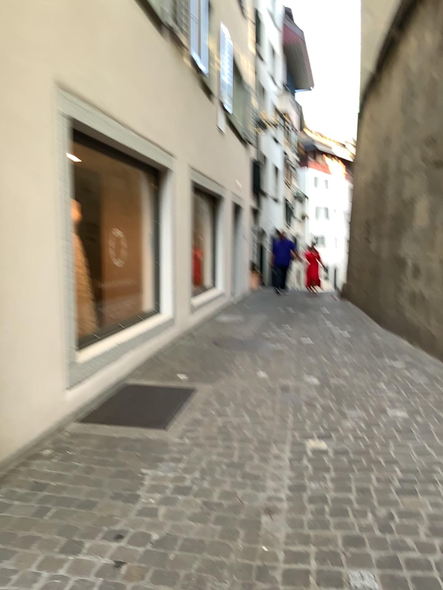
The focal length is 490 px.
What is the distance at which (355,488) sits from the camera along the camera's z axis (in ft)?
8.16

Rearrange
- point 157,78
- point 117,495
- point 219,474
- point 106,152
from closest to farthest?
point 117,495 → point 219,474 → point 106,152 → point 157,78

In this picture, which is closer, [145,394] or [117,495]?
[117,495]

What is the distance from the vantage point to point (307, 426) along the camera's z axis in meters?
3.33

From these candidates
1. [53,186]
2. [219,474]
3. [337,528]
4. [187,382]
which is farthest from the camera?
[187,382]

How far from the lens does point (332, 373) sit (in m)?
4.36

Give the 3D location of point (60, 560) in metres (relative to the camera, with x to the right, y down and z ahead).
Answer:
(-0.63, 1.07, 1.93)

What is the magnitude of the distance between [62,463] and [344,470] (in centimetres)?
157

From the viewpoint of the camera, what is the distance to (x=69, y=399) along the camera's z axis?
327 centimetres

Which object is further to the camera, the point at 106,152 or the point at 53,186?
the point at 106,152

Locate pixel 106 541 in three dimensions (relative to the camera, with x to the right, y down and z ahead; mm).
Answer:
(-474, 1050, 2039)

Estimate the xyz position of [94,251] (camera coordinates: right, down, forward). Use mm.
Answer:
(-901, -267, 3521)

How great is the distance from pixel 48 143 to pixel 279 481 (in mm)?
2341

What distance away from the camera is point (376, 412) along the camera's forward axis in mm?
3559

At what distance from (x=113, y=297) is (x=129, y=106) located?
158 centimetres

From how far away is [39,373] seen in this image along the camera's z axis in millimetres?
2932

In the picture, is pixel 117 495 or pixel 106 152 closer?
pixel 117 495

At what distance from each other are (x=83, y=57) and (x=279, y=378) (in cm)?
294

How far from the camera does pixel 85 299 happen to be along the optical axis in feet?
11.3

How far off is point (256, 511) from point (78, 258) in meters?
1.96

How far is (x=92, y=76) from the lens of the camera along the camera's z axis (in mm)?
3441

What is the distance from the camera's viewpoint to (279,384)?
4160 mm

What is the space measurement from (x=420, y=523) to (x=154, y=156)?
3.54 meters
